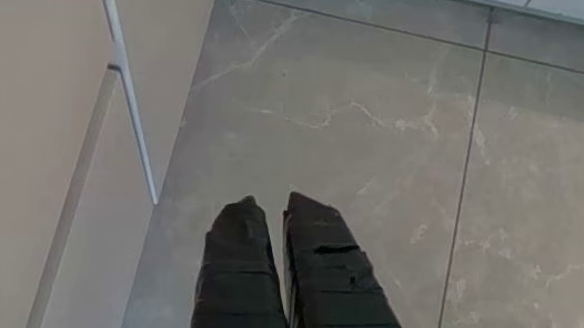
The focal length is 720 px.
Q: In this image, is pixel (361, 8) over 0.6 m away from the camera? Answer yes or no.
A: yes
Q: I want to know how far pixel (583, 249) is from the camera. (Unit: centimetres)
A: 96.2
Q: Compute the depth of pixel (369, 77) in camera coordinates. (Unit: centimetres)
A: 100.1
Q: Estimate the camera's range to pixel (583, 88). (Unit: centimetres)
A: 103.3
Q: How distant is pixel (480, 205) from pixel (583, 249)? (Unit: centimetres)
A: 14.3
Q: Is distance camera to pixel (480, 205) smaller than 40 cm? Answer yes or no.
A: no
